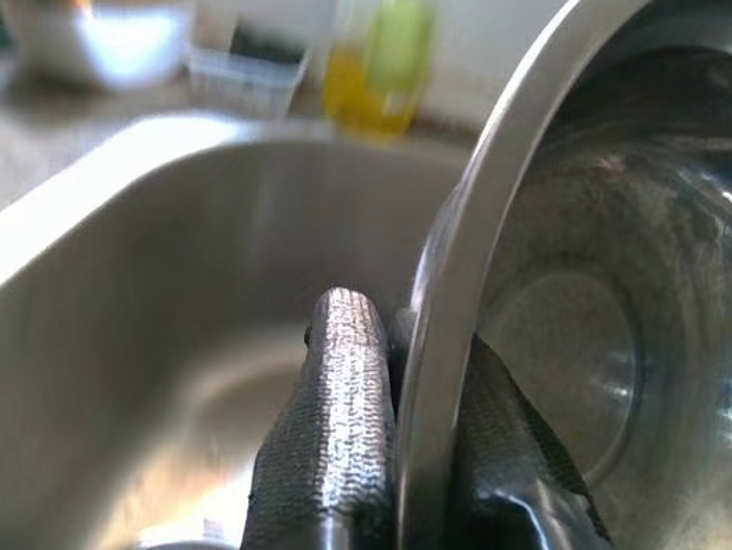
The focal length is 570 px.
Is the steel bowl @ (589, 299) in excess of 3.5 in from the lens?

Yes.

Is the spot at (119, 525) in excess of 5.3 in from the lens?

Yes.

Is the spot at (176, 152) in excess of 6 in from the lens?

Yes.

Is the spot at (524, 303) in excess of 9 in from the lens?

No.

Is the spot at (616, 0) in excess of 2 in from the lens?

Yes.

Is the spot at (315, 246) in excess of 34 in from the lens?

No.

